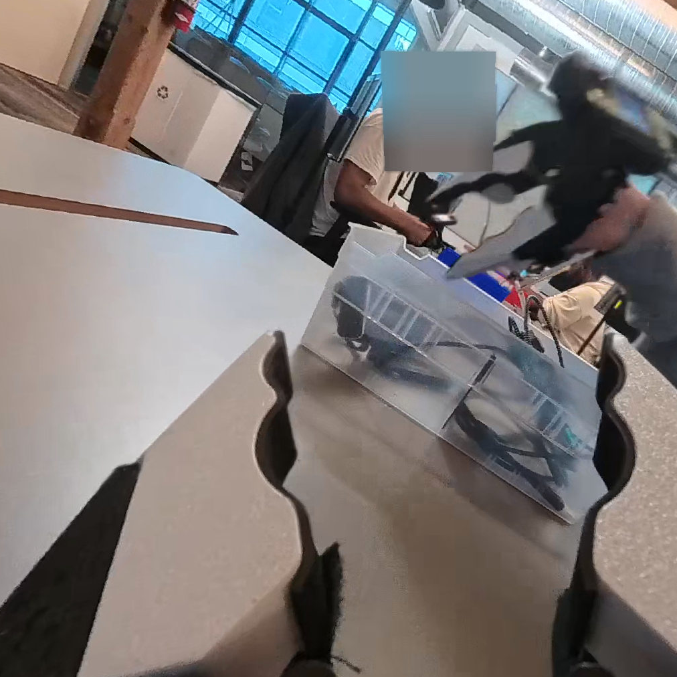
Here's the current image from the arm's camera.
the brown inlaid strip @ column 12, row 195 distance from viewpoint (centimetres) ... 41
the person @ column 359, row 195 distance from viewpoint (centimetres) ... 211
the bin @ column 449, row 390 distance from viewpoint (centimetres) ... 41
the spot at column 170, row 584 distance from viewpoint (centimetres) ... 7
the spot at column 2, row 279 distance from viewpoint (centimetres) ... 31
